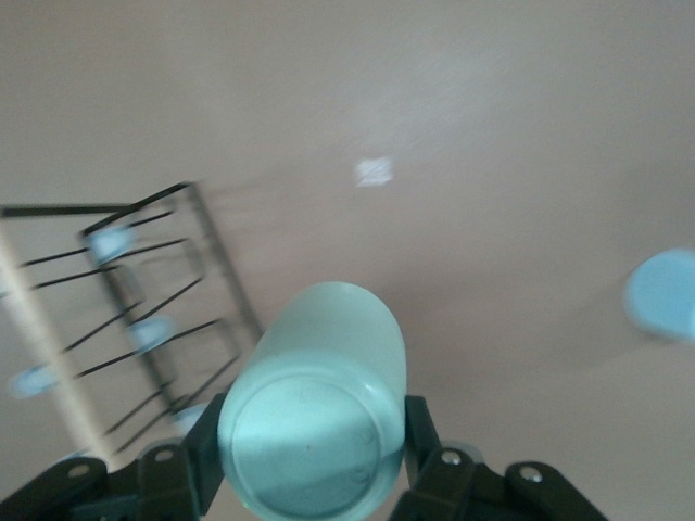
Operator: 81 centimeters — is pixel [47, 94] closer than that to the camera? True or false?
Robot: True.
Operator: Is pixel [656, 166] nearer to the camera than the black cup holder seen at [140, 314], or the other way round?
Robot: pixel [656, 166]
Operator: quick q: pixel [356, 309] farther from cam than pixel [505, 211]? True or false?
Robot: False.
